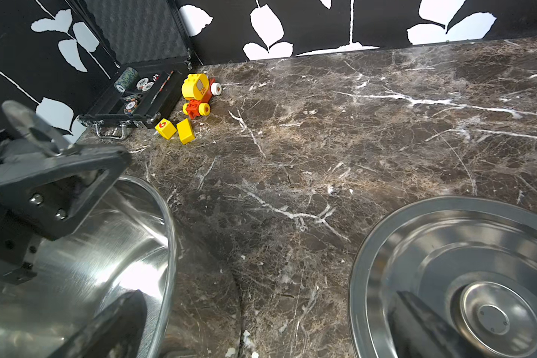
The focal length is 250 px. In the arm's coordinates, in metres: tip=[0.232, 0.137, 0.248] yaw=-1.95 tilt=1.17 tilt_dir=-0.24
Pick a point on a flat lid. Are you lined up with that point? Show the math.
Flat lid: at (491, 277)
Going straight down, the gripper lands at: (332, 353)
Error right in the image ≈ 0.169 m
Error up in the image ≈ 0.057 m
Image right, in the arm's axes = (cos(yaw), sin(yaw)) = (cos(-1.95), sin(-1.95)) = (-0.370, -0.929)
Image up, in the arm's axes = (-sin(yaw), cos(yaw)) = (0.929, -0.370)
Move = error right × image right + error up × image up = 0.169 × (-0.370, -0.929) + 0.057 × (0.929, -0.370) = (-0.010, -0.178) m
Goal = tip + move = (0.232, 0.137) + (-0.010, -0.178) = (0.222, -0.041) m
Length of the move = √((-0.010)² + (-0.178)²) = 0.178 m
Lined up (within 0.02 m)? 0.178 ≥ 0.02, so no
